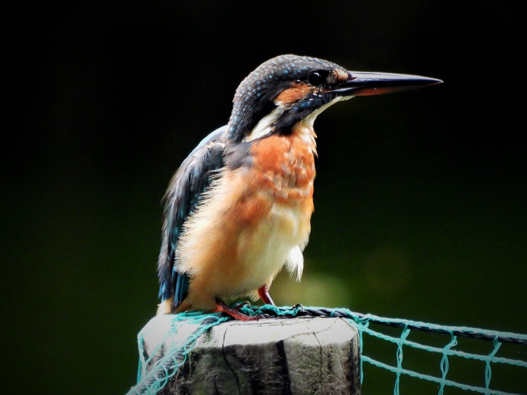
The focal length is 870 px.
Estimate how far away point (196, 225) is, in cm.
33.6
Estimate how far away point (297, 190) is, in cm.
33.4
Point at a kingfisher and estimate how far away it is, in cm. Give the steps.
Pixel: (255, 185)
Opposite edges: (174, 311), (330, 63)
Span in pixels = sqrt((330 - 174)**2 + (311 - 63)**2) = 293 px
True span ~ 11.3 cm
Distance = focal length * true span / span in pixels = 870 * 11.3 / 293 = 33.6 cm
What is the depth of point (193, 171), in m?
0.341
